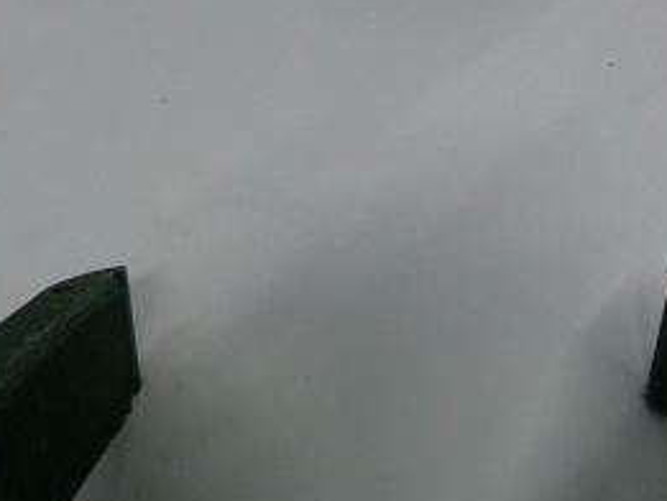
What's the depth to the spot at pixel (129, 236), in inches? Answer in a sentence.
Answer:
The spot at pixel (129, 236) appears at a camera distance of 4.6 in.
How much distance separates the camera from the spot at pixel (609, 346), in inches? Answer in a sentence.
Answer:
The estimated depth of the spot at pixel (609, 346) from the camera is 4.0 in.
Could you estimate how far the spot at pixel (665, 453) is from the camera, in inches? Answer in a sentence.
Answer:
The estimated depth of the spot at pixel (665, 453) from the camera is 3.7 in.
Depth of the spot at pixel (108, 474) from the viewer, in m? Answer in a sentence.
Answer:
From where the picture was taken, the spot at pixel (108, 474) is about 0.094 m away.
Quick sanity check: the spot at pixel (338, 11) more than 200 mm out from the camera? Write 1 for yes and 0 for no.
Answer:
0
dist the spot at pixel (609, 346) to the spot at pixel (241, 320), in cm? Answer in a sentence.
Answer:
A string stretched from the spot at pixel (609, 346) to the spot at pixel (241, 320) would measure 7.0 cm.
